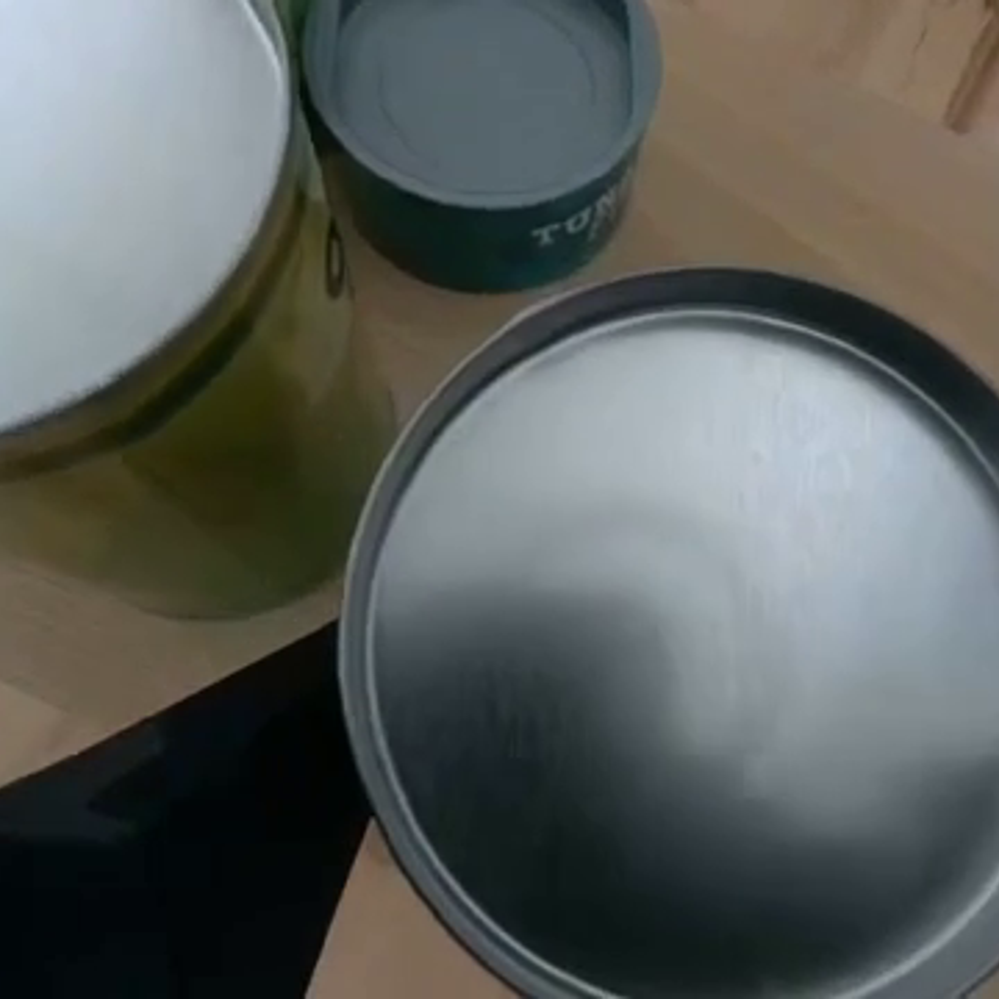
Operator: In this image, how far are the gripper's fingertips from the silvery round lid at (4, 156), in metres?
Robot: approximately 0.087 m
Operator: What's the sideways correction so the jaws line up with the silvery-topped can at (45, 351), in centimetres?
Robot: left 5.8 cm
